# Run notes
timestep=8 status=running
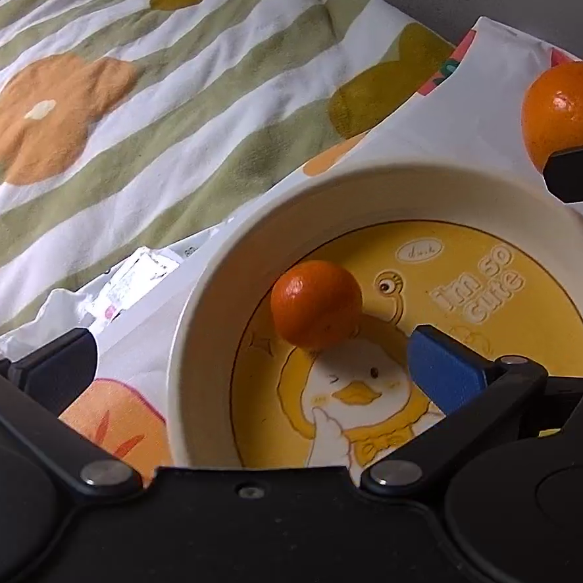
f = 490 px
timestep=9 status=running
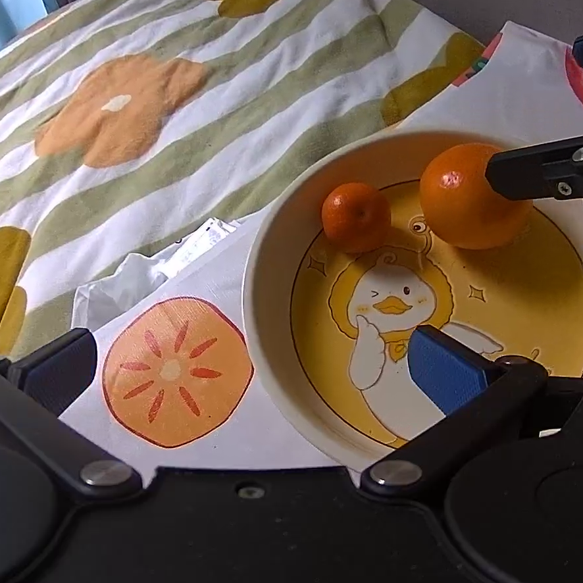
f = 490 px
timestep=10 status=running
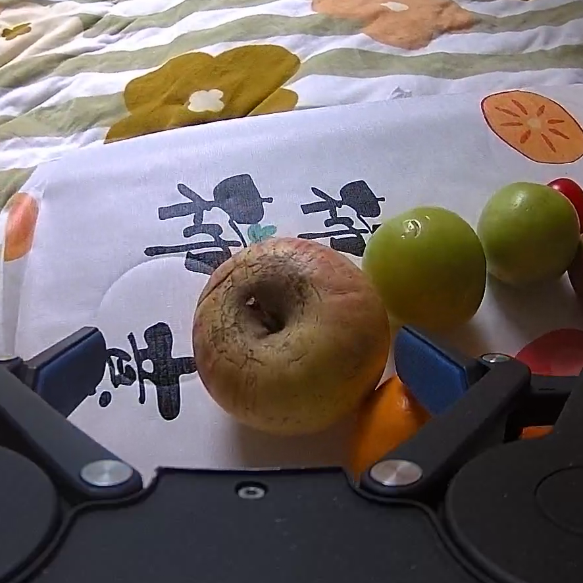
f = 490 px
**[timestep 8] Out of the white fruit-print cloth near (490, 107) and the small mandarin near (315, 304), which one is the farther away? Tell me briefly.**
Looks like the white fruit-print cloth.

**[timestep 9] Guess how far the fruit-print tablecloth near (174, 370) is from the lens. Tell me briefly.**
10 in.

